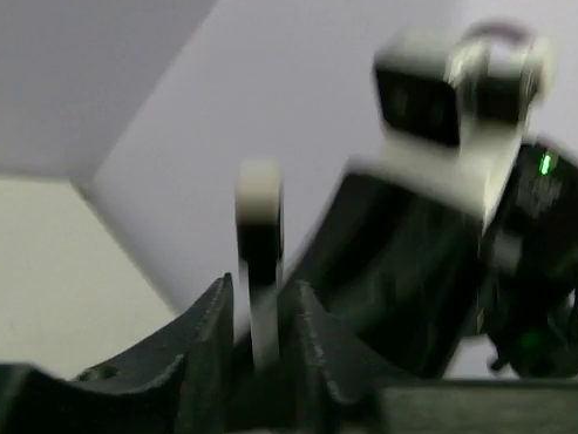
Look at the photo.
### Hey, which is nearer the camera, the point at <5, 185> or the point at <471, 92>?
The point at <471, 92>.

### Hey, which is nearer the camera, the point at <481, 55> or the point at <517, 277>?
The point at <481, 55>.

### Hey, which is nearer the camera, the point at <142, 272> or the point at <131, 384>?
The point at <131, 384>.

### Can you measure the point at <142, 272> to the point at <131, 384>?
About 847 millimetres.

### How far away does the point at <252, 153> sit from the point where this was shot?
About 849 millimetres.

### Distance of the point at <471, 92> relative to the point at <252, 153>?
About 692 millimetres.

